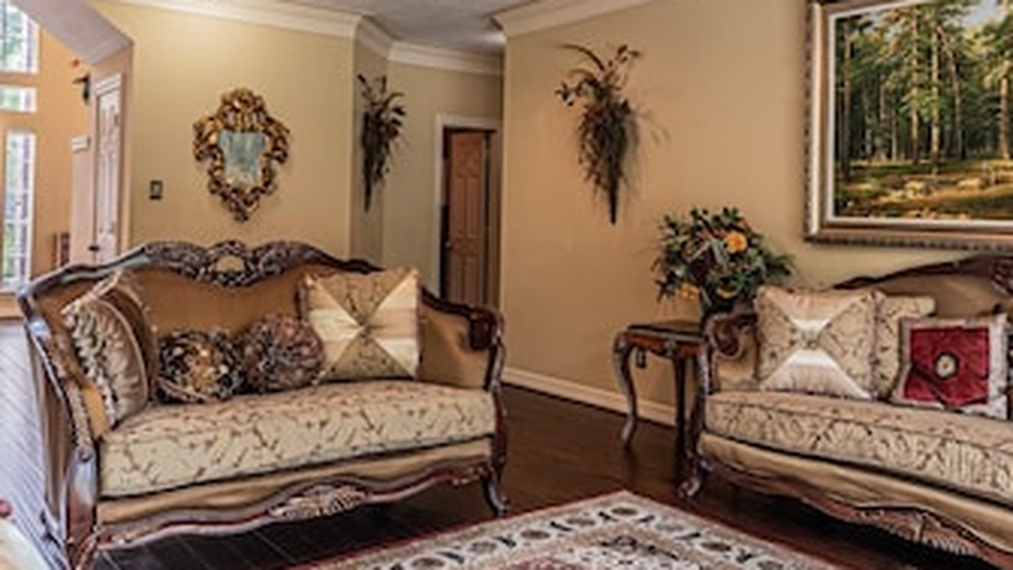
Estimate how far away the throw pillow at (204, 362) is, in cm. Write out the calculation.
Endpoints: (155, 370), (241, 370)
True span ≈ 31.7 cm
Span in the image = 241 − 155 = 86 px
Focal length ≈ 890 px
Depth = focal length × true span / span in the image = 890 × 31.7 / 86 = 328.1 cm
